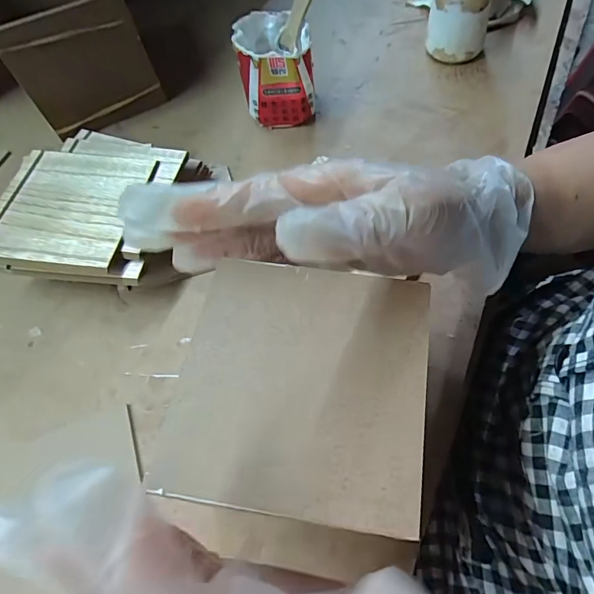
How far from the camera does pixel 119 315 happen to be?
1.129 ft

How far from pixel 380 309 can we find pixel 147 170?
24.0 centimetres

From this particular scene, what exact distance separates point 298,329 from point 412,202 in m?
0.08

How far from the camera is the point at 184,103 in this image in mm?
437

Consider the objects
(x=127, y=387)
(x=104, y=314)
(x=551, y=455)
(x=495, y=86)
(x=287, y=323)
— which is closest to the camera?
(x=287, y=323)

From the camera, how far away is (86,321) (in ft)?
1.13

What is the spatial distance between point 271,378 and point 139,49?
364 mm

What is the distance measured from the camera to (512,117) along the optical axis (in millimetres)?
397

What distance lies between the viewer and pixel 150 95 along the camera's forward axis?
43.4cm

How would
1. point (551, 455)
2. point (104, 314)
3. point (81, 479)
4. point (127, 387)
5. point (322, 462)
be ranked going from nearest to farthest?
point (81, 479) < point (322, 462) < point (551, 455) < point (127, 387) < point (104, 314)

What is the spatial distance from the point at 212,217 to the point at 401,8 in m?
0.46

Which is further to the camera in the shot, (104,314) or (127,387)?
(104,314)

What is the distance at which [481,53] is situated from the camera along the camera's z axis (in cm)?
43.8

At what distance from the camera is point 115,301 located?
1.148ft

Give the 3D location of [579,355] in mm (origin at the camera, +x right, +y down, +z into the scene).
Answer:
(150, 31, 216)

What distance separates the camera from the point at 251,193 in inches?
7.74

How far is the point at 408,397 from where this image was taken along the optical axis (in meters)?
0.18

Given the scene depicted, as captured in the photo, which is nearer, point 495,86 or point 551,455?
point 551,455

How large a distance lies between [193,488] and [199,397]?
3.6 centimetres

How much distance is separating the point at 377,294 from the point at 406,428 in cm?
6.2

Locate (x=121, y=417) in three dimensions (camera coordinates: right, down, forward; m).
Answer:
(-0.116, 0.081, 0.302)

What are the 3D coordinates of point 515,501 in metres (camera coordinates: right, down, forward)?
(0.149, 0.138, 0.282)
